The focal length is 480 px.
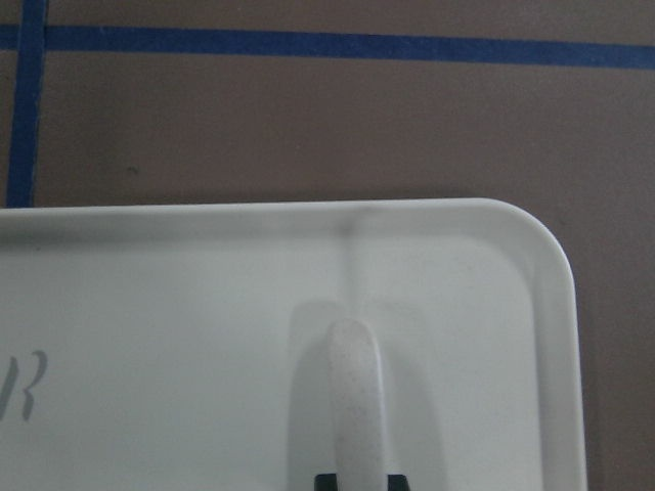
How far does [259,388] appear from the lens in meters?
0.17

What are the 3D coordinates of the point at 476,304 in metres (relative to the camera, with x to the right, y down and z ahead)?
(0.055, 0.021, 0.175)

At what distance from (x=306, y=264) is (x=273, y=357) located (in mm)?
35

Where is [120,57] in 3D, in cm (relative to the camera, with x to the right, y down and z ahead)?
(-7.9, -7.2, 18.1)

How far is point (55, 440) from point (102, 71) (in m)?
0.14

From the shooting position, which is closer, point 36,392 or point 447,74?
point 36,392

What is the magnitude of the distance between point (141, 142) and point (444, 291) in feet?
0.41

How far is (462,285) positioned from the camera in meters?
0.18

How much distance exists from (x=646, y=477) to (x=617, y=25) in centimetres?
17.5

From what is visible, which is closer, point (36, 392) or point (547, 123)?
point (36, 392)

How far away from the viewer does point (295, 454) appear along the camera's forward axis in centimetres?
16.7

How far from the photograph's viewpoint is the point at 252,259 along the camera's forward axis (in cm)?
17.3

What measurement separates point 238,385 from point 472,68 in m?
0.15

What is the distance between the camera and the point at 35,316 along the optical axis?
16.8 centimetres

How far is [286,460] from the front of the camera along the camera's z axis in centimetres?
16.6

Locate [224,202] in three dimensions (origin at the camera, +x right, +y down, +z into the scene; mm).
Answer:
(-38, -17, 177)

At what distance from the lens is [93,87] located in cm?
17.9

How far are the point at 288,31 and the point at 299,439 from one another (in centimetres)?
15.2

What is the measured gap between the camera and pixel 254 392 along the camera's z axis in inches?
6.63

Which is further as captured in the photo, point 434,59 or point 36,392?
point 434,59

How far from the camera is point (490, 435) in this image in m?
0.17
